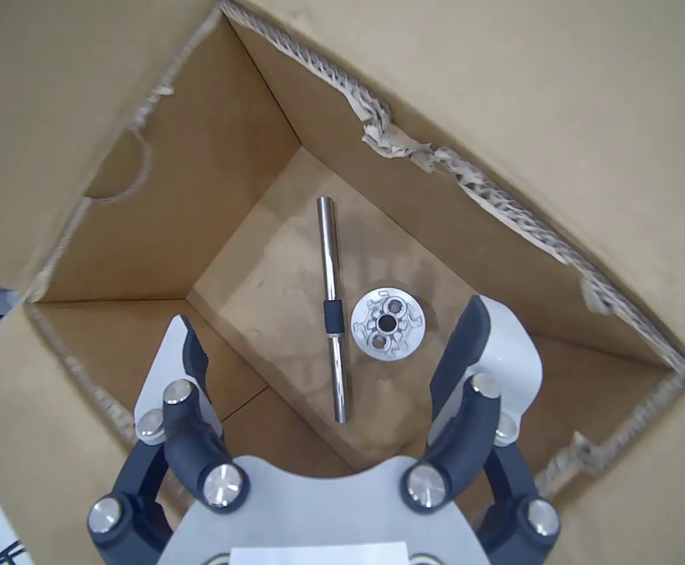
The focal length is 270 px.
Operator: Which of pixel (525, 66) and pixel (252, 330) is at the greater distance from the camera?
Robot: Pixel (252, 330).
Operator: depth of pixel (348, 45)
Roughly is fine.
Robot: 0.13 m.
Operator: Is pixel (39, 201) more distant from the camera than 0.3 m? (Y/N)
Robot: N.
